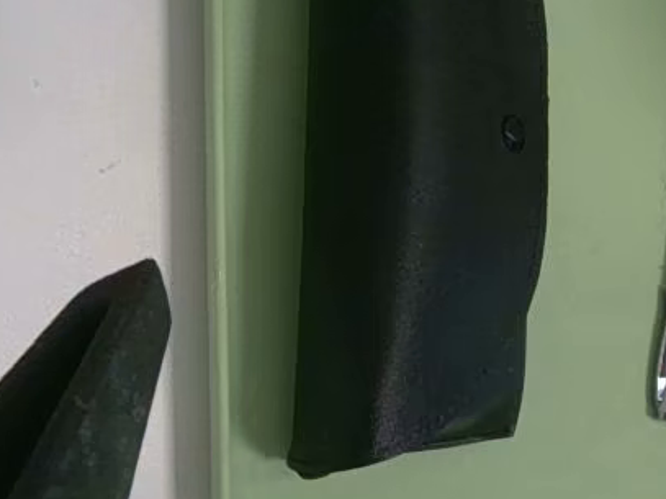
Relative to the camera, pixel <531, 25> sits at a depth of 28.8 cm.
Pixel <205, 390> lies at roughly 27.2 cm from the camera.
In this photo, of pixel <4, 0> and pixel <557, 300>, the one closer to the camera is pixel <4, 0>.
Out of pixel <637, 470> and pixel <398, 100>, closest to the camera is pixel <398, 100>.
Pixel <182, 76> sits 27.8 cm from the camera.
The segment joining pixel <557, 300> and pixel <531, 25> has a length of 8.4 cm.
